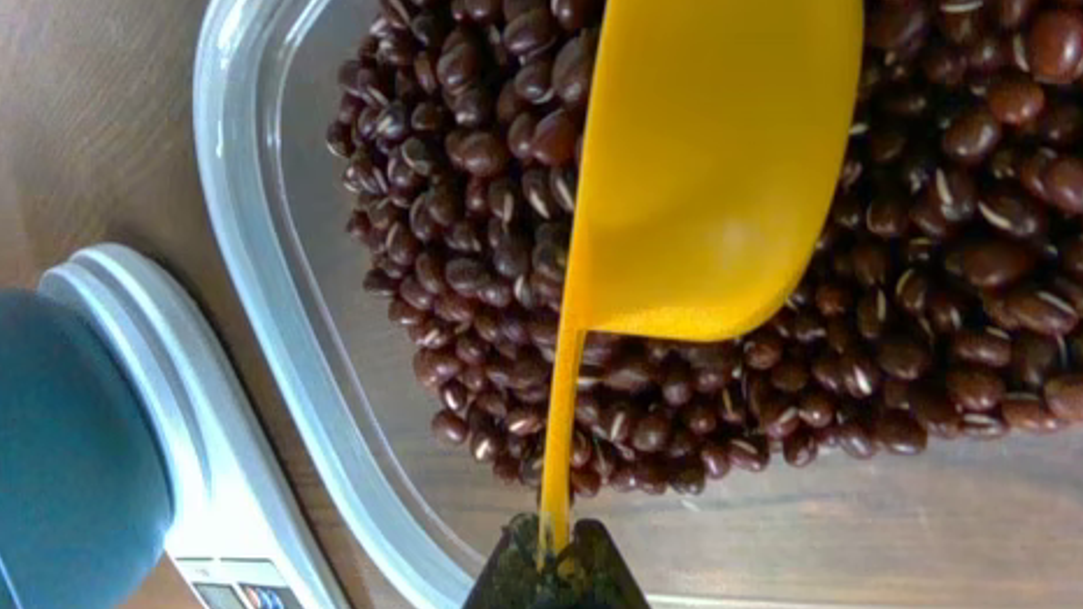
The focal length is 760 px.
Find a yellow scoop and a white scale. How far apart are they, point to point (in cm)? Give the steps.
Yellow scoop: pixel (730, 38), depth ≈ 8.5 cm
White scale: pixel (240, 545), depth ≈ 33.9 cm
Offset in the image plane ≈ 22.3 cm
Depth offset = 33.9 - 8.5 = 25.4 cm
Distance = √(offset in the image plane² + depth offset²) = √(22.3² + 25.4²) = 33.8 cm
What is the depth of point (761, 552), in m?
0.179
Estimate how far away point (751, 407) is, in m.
0.122
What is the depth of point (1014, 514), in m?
0.138
